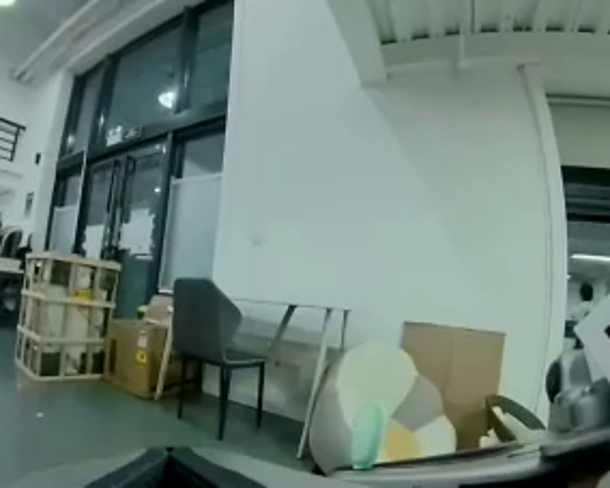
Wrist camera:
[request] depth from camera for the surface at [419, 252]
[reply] 215 cm
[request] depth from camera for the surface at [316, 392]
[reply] 148 cm
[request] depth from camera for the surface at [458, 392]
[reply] 187 cm
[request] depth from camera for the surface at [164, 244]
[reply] 319 cm
